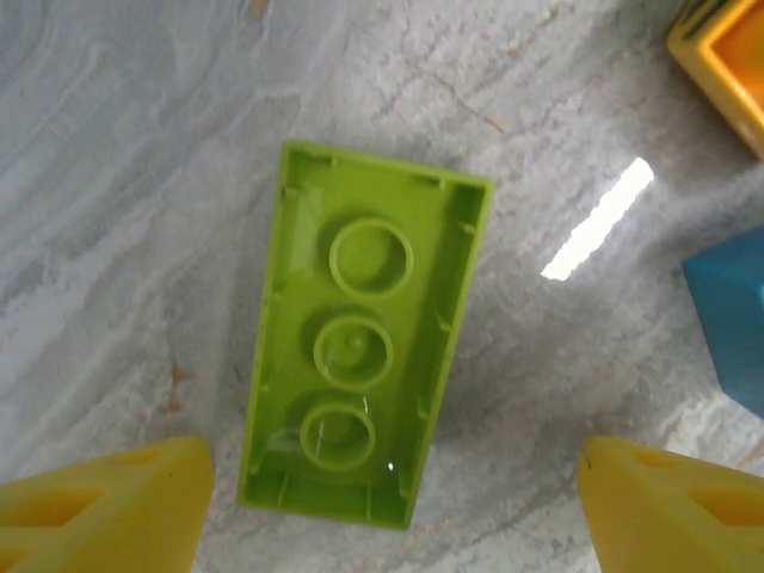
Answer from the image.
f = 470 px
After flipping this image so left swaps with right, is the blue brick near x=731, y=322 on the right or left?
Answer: left
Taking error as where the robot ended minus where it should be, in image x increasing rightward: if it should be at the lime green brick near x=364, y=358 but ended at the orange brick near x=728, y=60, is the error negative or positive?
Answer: positive
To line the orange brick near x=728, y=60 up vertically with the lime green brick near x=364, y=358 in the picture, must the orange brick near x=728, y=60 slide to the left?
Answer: yes
